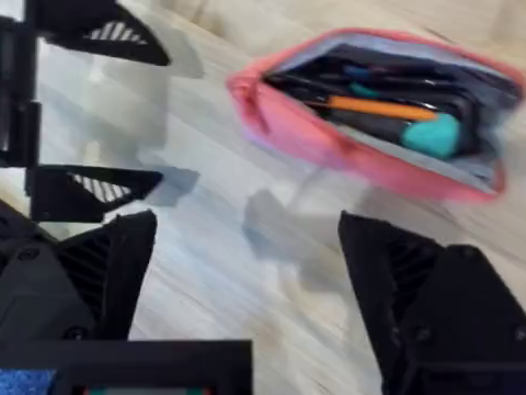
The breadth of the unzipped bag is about 10.6 centimeters.
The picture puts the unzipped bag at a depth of 30.2 centimeters.
